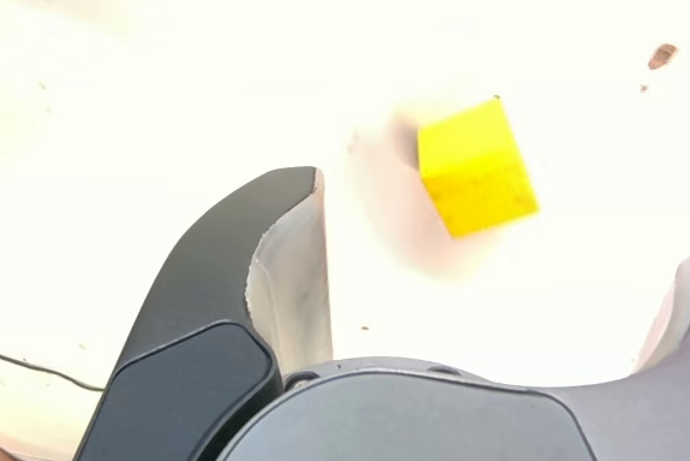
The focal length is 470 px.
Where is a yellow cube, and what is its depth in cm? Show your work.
Pixel: (479, 185)
Opposite edges: (452, 115), (492, 223)
Size in the image = √((492 - 452)² + (223 - 115)²) = 115 px
Actual size ≈ 5.3 cm
Distance from the camera = focal length · actual size / size in the image = 470 · 5.3 / 115 = 21.7 cm
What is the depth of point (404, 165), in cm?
24.7
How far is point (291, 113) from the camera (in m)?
0.236
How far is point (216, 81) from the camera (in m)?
0.230
